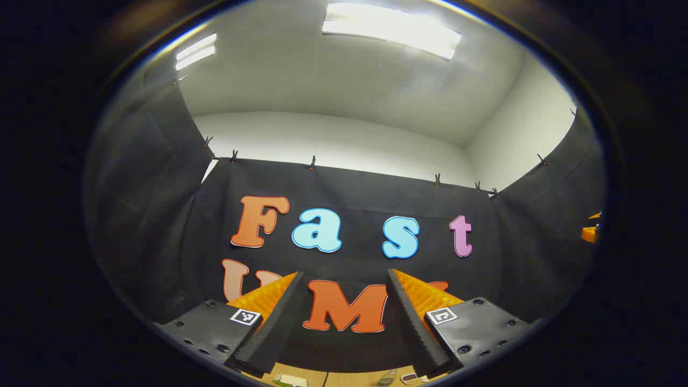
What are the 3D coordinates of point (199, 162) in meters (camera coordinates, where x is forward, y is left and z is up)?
(0.632, 0.749, 0.195)

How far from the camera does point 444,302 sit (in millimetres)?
71

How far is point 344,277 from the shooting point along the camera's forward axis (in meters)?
0.536

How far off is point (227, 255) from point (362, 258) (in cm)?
53.1

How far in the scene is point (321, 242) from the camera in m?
0.600

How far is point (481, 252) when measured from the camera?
1.829 ft

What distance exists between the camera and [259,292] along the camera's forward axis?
8.9 cm

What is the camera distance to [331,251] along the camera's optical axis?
58.3 centimetres

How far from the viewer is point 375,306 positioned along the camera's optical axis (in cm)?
48.7

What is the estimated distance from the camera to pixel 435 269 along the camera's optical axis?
0.543 metres

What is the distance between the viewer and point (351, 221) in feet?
2.162

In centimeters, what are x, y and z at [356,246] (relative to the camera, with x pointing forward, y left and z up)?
(60.4, -4.5, -21.9)

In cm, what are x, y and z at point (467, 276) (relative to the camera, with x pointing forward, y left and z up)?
(52.6, -55.0, -40.9)
